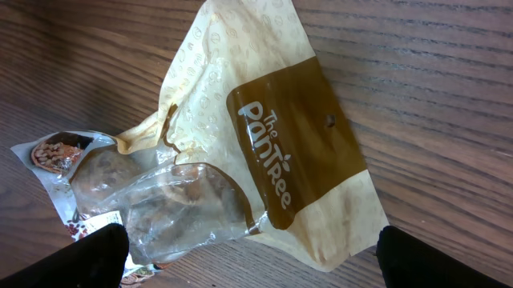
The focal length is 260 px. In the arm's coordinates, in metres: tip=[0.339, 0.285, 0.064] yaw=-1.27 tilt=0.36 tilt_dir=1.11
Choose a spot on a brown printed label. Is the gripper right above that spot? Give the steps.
Brown printed label: at (294, 134)
Where the gripper would land: (269, 208)
Gap right in the image ≈ 0.009 m
Gap up in the image ≈ 0.033 m
Image right, in the arm's axes = (cos(yaw), sin(yaw)) = (cos(-1.27), sin(-1.27)) = (0.296, -0.955)
Image up, in the arm's axes = (-sin(yaw), cos(yaw)) = (0.955, 0.296)
Move = gap right × image right + gap up × image up = 0.009 × (0.296, -0.955) + 0.033 × (0.955, 0.296) = (0.034, 0.001) m
Goal = tip + move = (0.339, 0.285) + (0.034, 0.001) = (0.373, 0.286) m
Length of the move = √(0.034² + 0.001²) = 0.034 m
Lined up (within 0.02 m)? 0.034 ≥ 0.02, so no
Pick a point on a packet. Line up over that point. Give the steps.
Packet: at (241, 162)
Where the gripper would land: (269, 208)
Gap right in the image ≈ -0.014 m
Gap up in the image ≈ 0.020 m
Image right, in the arm's axes = (cos(yaw), sin(yaw)) = (cos(-1.27), sin(-1.27)) = (0.296, -0.955)
Image up, in the arm's axes = (-sin(yaw), cos(yaw)) = (0.955, 0.296)
Move = gap right × image right + gap up × image up = -0.014 × (0.296, -0.955) + 0.020 × (0.955, 0.296) = (0.015, 0.019) m
Goal = tip + move = (0.339, 0.285) + (0.015, 0.019) = (0.354, 0.304) m
Length of the move = √(0.015² + 0.019²) = 0.024 m
Already lined up (within 0.02 m)? 0.024 ≥ 0.02, so no
